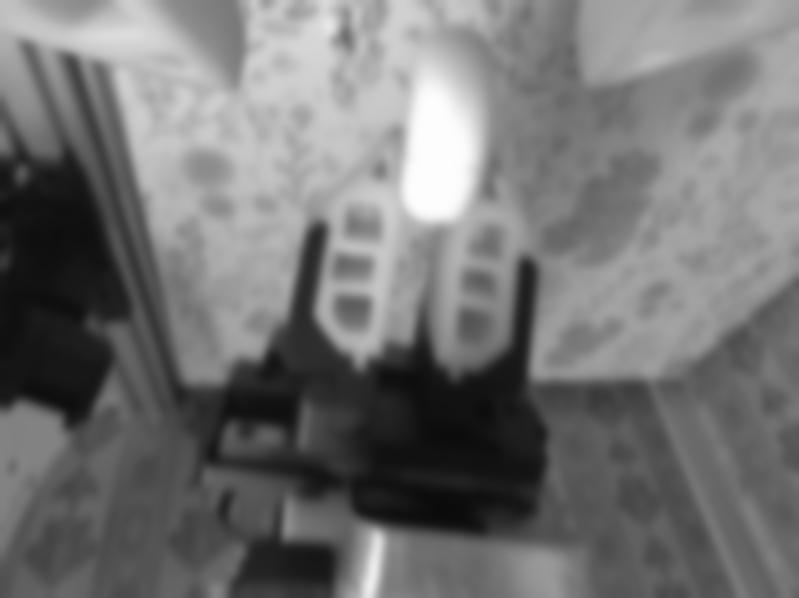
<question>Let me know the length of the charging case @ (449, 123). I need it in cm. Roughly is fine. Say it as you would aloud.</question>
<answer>Five centimetres</answer>
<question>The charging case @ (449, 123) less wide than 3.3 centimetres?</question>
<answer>Yes</answer>
